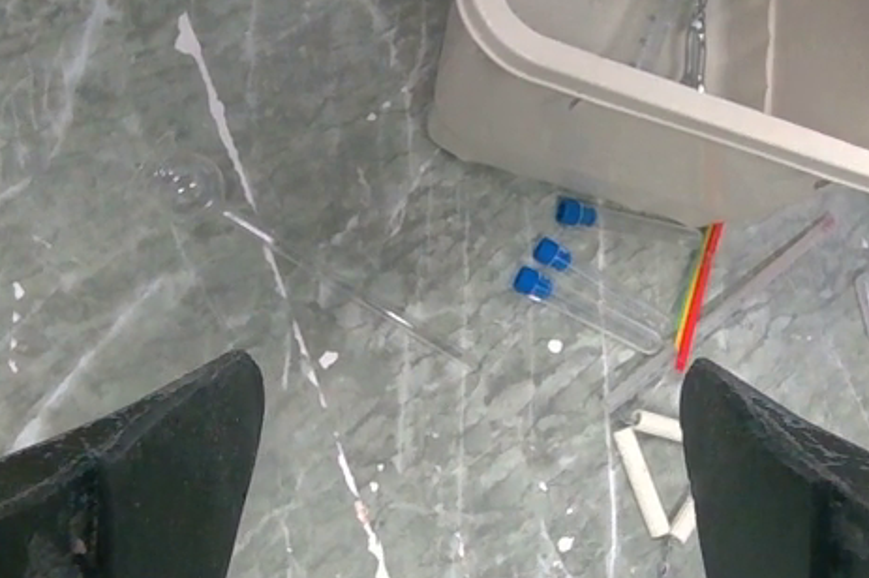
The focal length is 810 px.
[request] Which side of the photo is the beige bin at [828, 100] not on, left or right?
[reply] Left.
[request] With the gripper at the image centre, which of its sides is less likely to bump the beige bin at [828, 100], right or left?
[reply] Left.
